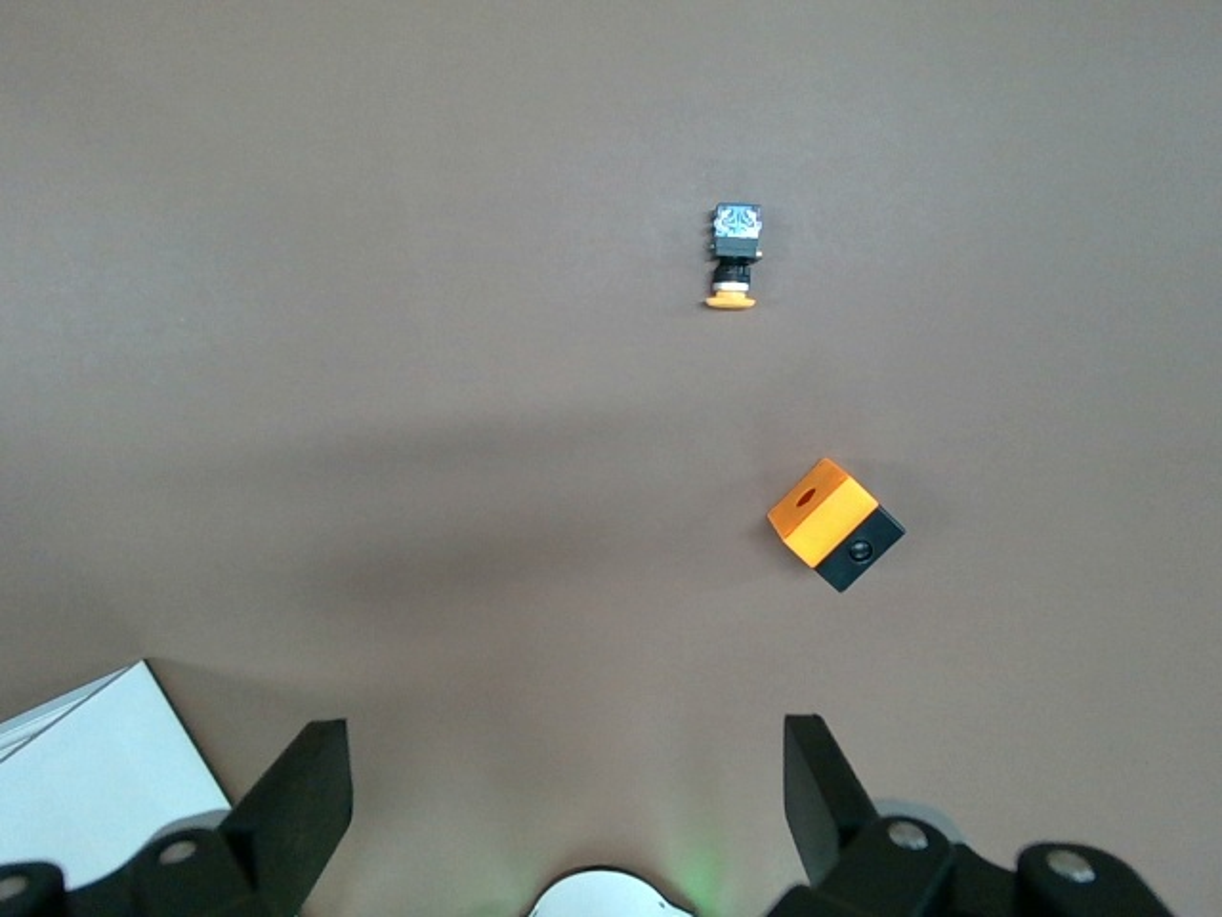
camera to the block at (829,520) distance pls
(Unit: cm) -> around 56.1cm
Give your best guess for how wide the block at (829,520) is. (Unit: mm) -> around 88mm
